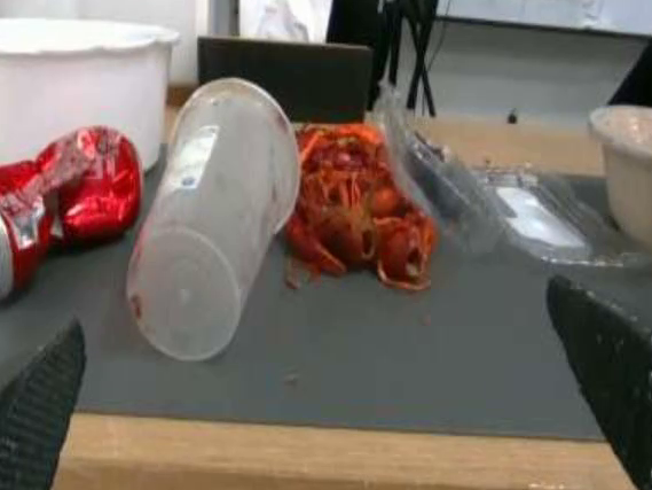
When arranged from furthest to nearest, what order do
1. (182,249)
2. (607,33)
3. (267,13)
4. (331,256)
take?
(607,33), (267,13), (331,256), (182,249)

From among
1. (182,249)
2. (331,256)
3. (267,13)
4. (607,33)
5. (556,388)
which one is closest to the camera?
(182,249)

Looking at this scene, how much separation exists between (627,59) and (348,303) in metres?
2.978

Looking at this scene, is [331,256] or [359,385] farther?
[331,256]

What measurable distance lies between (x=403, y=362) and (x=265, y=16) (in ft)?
1.833

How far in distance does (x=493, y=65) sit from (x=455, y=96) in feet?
0.663

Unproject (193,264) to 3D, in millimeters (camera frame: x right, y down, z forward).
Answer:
(-64, 7, 263)

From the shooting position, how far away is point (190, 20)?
770 millimetres

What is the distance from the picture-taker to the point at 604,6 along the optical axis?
2.640 metres

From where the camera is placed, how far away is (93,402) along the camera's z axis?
0.246 metres

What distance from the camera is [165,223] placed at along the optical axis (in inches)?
10.29

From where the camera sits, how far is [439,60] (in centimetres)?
277.0

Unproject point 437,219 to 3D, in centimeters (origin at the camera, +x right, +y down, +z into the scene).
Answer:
(8.5, -1.4, 44.5)

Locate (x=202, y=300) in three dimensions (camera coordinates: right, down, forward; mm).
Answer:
(-61, 20, 268)

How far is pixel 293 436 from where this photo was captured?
24.6cm

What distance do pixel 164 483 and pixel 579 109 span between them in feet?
10.069

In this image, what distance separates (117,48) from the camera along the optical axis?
0.423 m

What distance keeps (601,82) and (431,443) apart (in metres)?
3.010

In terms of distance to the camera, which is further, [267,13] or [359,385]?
[267,13]

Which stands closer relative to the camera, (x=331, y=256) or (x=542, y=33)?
(x=331, y=256)

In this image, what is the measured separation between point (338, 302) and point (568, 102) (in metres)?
2.876

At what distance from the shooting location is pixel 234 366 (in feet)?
0.924

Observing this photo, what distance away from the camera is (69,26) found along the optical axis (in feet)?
1.893
